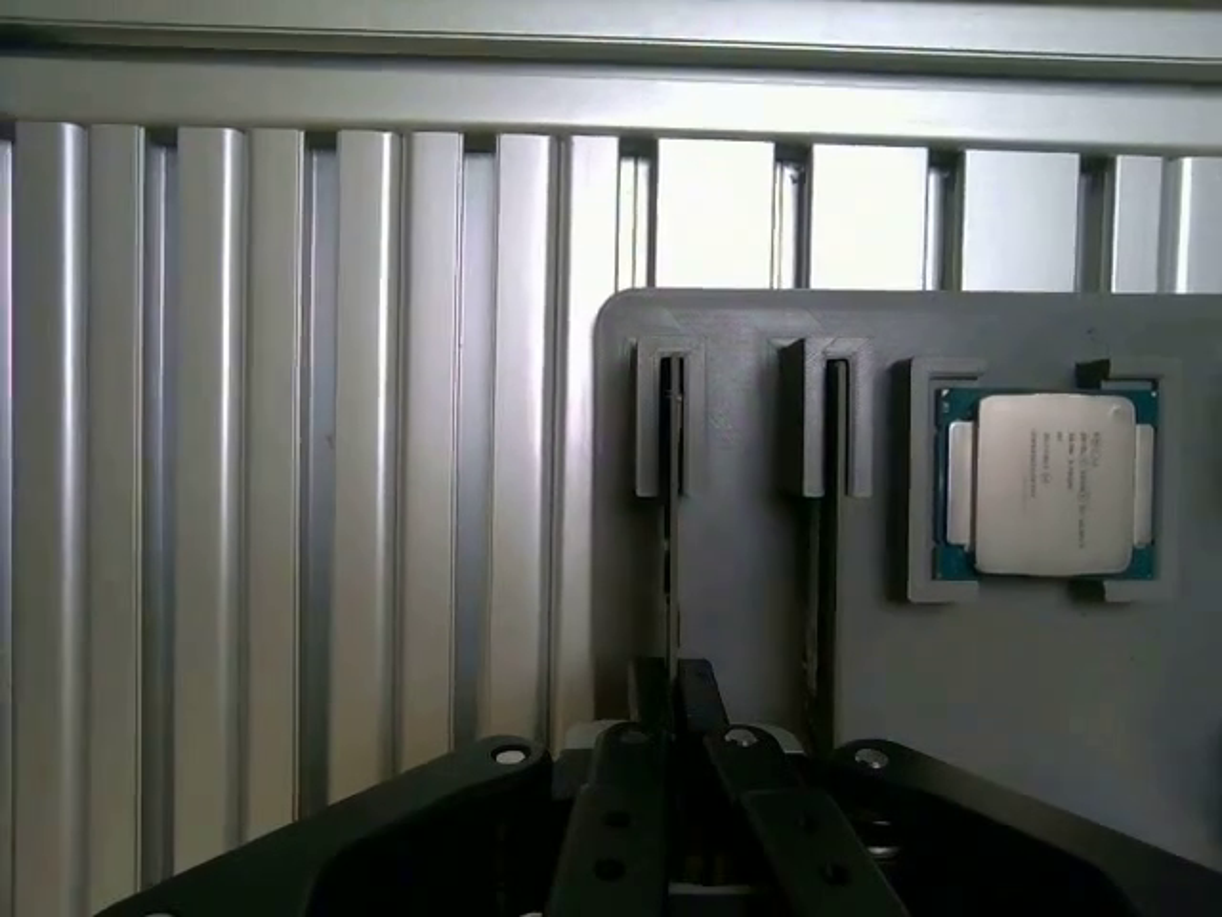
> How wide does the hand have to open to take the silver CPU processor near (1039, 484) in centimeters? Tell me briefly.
Probably around 4.9 cm.
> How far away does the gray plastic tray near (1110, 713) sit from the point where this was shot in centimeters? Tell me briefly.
Looks like 18.6 cm.
